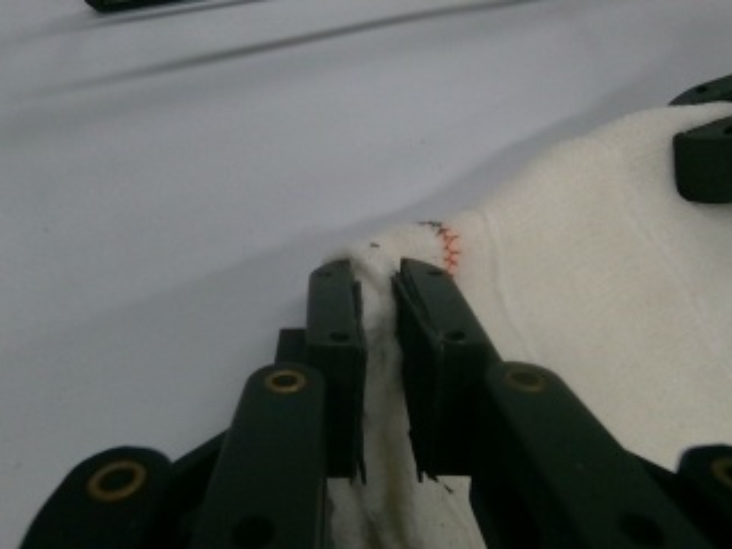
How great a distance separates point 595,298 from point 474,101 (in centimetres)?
8.0

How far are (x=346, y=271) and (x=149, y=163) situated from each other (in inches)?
2.53

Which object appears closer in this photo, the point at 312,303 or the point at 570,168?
the point at 312,303

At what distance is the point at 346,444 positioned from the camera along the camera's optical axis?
76mm

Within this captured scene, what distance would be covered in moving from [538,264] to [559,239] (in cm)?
1.0

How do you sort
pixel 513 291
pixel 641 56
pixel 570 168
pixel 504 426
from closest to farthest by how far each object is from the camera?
pixel 504 426, pixel 513 291, pixel 570 168, pixel 641 56

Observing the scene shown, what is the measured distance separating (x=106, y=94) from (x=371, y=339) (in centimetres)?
10.0

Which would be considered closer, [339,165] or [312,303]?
[312,303]

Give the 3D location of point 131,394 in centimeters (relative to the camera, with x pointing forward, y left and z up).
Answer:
(10.2, 5.0, -2.6)

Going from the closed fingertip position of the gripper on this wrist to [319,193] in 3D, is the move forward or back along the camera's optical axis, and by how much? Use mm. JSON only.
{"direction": "forward", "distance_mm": 21}

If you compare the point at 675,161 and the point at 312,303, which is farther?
the point at 675,161

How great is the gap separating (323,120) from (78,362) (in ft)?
0.301

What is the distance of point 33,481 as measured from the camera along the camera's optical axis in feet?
0.297

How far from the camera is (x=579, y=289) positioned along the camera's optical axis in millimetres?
115

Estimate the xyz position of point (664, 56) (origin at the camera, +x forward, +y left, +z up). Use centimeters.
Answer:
(20.3, -11.6, 8.5)

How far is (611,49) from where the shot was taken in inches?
7.69

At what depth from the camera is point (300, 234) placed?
0.128 metres

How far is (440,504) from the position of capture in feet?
0.276

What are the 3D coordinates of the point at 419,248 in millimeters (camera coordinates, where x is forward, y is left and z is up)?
(110, -11, 6)

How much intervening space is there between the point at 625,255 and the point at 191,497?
0.111 meters

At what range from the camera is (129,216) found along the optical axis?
0.384 ft

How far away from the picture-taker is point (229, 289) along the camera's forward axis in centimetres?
11.7

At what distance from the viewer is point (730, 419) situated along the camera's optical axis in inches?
4.30

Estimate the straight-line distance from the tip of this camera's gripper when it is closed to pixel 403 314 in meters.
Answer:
0.024

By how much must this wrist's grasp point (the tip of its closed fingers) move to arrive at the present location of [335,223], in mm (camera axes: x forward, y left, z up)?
(18, 9, 21)

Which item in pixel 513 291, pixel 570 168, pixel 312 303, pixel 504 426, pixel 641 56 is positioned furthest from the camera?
pixel 641 56

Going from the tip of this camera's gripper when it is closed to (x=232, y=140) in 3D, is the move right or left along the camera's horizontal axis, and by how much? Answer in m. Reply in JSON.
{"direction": "left", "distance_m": 0.037}
